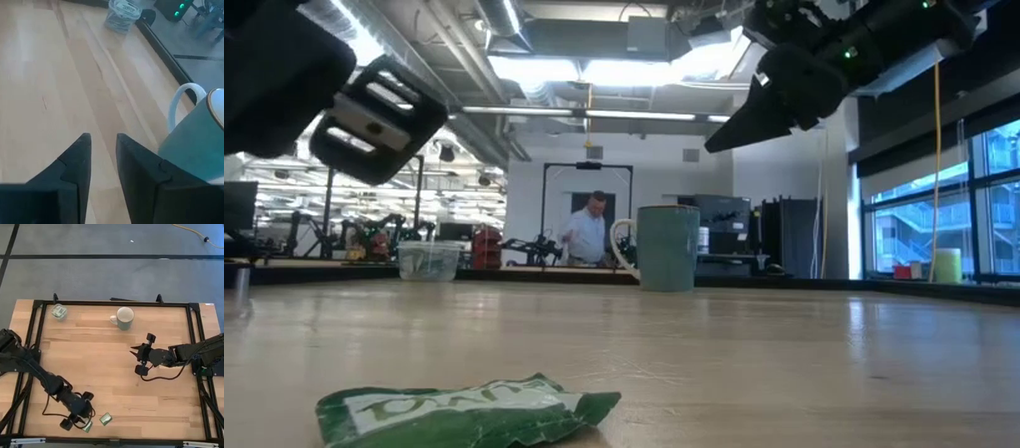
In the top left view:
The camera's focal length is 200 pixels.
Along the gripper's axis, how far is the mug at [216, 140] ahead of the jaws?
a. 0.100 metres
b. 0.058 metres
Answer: a. 0.100 metres
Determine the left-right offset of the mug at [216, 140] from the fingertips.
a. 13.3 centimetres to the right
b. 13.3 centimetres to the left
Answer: a. 13.3 centimetres to the right
